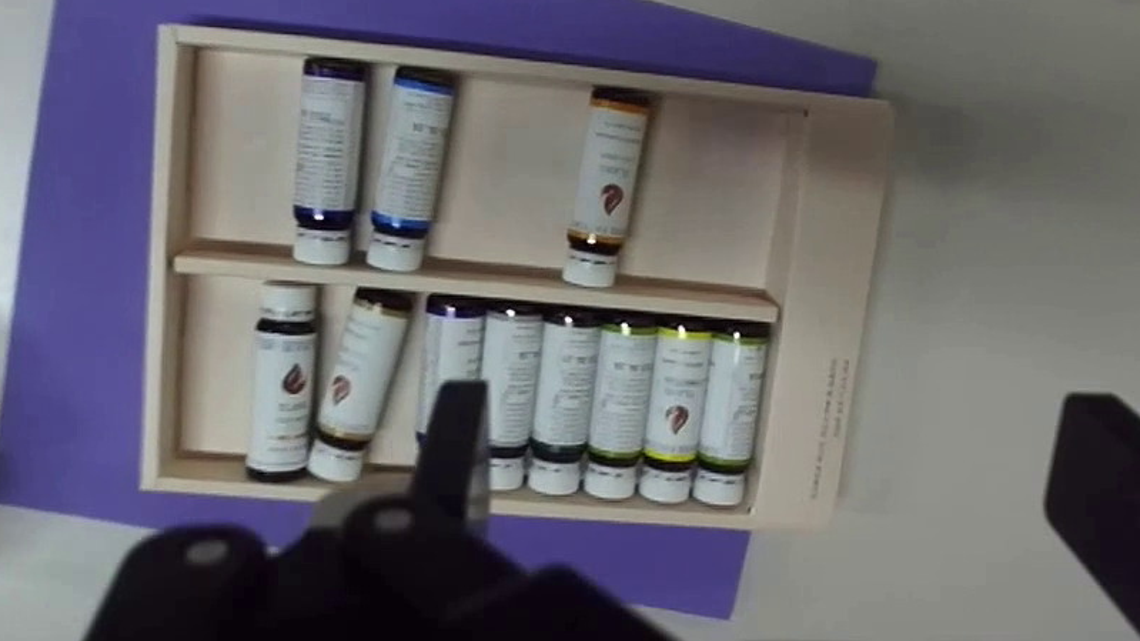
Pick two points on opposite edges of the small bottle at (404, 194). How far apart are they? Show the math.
Actual size ~ 8.0 cm
Opposite edges: (391, 270), (427, 69)
Apparent size = sqrt((427 - 391)**2 + (270 - 69)**2) = 204 px
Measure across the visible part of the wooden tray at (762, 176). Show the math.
Actual size ~ 28.6 cm
Opposite edges: (150, 256), (866, 305)
Apparent size = sqrt((866 - 150)**2 + (305 - 256)**2) = 718 px
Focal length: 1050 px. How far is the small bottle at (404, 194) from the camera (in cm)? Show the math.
Distance = focal length * actual size / apparent size = 1050 * 8.0 / 204 = 41.2 cm
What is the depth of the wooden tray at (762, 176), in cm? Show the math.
Distance = focal length * actual size / apparent size = 1050 * 28.6 / 718 = 41.8 cm
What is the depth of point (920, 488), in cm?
48.9
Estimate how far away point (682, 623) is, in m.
0.485
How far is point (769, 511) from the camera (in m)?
0.452
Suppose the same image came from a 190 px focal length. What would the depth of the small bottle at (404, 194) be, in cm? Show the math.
Distance = focal length * actual size / apparent size = 190 * 8.0 / 204 = 7.5 cm
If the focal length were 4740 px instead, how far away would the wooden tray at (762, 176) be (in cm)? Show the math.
Distance = focal length * actual size / apparent size = 4740 * 28.6 / 718 = 188.8 cm
